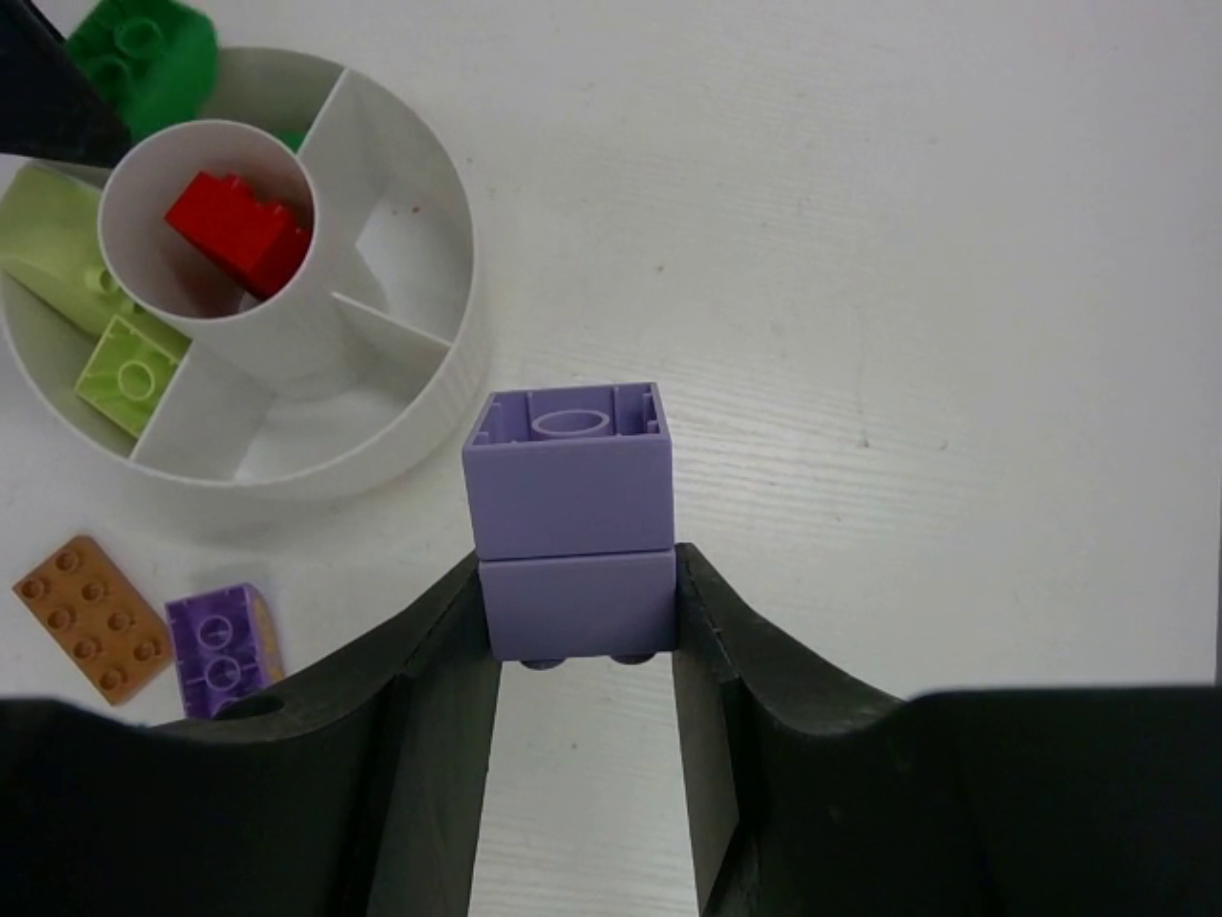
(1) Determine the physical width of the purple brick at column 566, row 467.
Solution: 3.2 cm
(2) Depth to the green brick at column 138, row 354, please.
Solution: 24.5 cm
